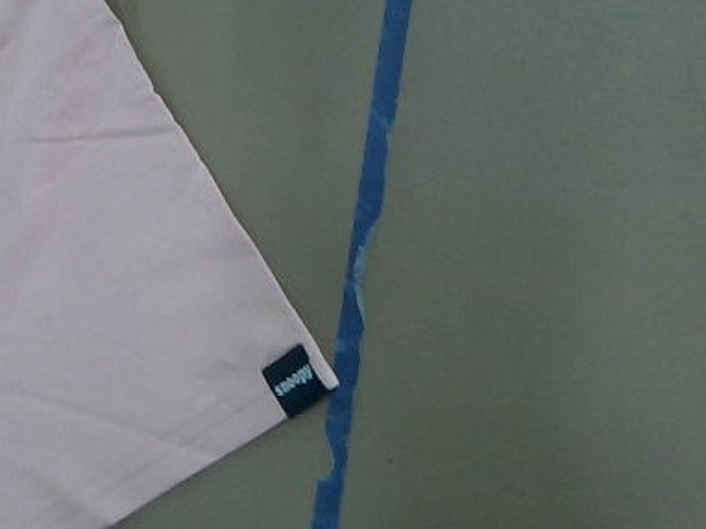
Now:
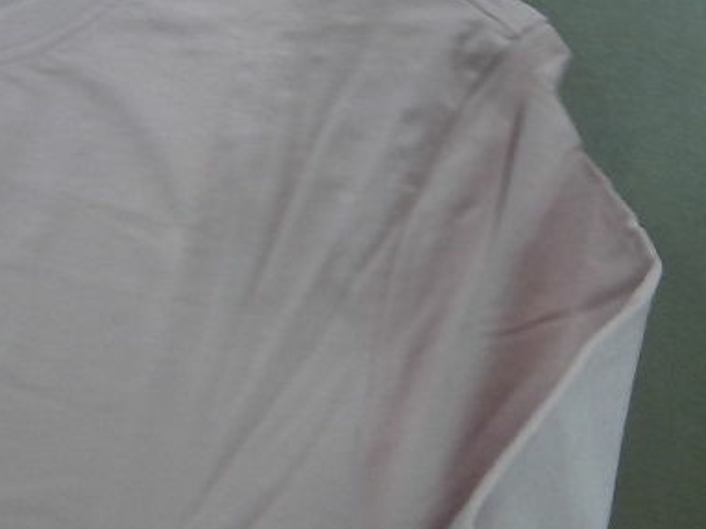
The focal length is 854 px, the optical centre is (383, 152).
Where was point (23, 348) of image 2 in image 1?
out of view
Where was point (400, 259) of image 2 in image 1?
out of view
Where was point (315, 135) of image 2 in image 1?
out of view
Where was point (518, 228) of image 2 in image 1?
[37, 57]
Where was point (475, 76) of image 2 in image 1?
out of view
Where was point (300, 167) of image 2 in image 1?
out of view
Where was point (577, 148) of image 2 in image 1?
out of view
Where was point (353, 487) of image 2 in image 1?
out of view
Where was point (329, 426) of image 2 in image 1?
out of view
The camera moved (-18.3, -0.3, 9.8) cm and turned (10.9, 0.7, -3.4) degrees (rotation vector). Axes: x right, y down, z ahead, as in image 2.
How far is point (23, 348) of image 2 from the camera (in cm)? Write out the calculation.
In image 1: out of view, so can't triangulate
Estimated depth ~ 26.2 cm
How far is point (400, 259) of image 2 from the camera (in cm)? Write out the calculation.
In image 1: out of view, so can't triangulate
Estimated depth ~ 25.1 cm
